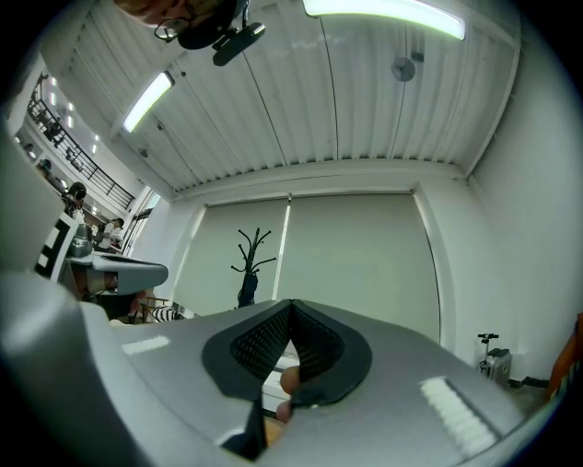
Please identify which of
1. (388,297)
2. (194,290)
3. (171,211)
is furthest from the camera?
(171,211)

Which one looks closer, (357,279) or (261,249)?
(357,279)

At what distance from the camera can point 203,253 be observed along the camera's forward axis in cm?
193.3

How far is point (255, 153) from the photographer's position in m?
1.733

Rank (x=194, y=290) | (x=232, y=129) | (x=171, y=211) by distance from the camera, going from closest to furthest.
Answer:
(x=232, y=129), (x=194, y=290), (x=171, y=211)

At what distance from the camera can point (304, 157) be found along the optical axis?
172.2 centimetres

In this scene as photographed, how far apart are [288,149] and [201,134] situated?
1234 mm

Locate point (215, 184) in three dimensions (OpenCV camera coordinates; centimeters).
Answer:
(-133.8, -86.3, 221.3)

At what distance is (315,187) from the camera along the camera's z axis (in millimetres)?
1782

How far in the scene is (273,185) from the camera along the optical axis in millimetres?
1948

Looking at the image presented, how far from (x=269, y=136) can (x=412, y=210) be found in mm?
1974

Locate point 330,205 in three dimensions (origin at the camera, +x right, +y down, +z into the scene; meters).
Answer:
(0.494, -0.353, 1.720)

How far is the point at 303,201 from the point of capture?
186.6 centimetres

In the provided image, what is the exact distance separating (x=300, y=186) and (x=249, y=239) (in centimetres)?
108.5

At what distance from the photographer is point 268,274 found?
1.516m

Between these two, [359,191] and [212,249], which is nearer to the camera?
[359,191]

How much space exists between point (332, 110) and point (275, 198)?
135.1cm

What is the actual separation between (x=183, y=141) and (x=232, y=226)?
1517mm

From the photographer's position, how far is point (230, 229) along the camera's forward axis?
1.993 m

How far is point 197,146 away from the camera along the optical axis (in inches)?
64.26

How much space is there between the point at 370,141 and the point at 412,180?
74.2cm

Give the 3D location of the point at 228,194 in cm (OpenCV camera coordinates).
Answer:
(-106.2, -65.4, 219.5)

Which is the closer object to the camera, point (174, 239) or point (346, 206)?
point (346, 206)
